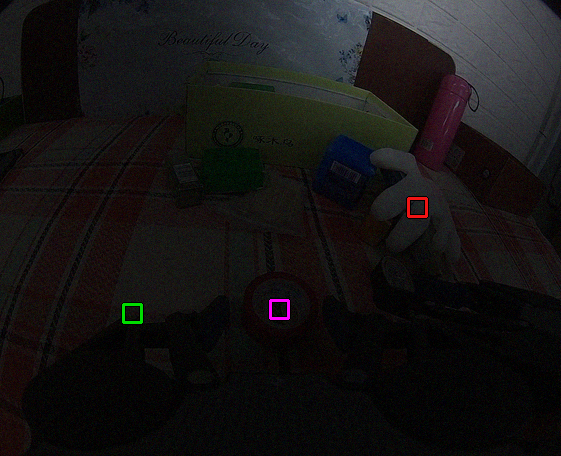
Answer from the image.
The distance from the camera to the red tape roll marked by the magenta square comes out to 17 cm.
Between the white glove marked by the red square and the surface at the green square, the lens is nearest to the surface at the green square.
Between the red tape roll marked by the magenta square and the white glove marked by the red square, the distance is 16 cm.
